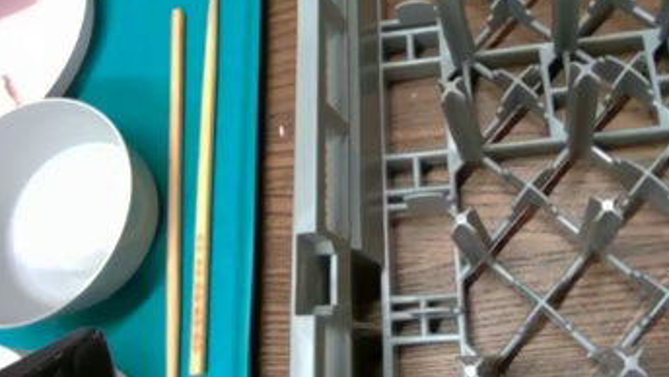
In camera coordinates, the spot at pixel (x=55, y=267) has a depth of 38cm.
Between the spot at pixel (x=240, y=309) and the spot at pixel (x=613, y=214), the one lying at greater depth is the spot at pixel (x=240, y=309).
The vector from the spot at pixel (x=240, y=309) to the spot at pixel (x=220, y=119) has a length of 11cm.
The distance from the camera to the spot at pixel (x=111, y=129) is 35cm.
The distance between the lens and the spot at pixel (x=220, y=119) is 38cm.
Taking depth into account, the spot at pixel (x=566, y=206) and the spot at pixel (x=485, y=78) are 8cm apart.
In camera coordinates, the spot at pixel (x=566, y=206) has a depth of 30cm.
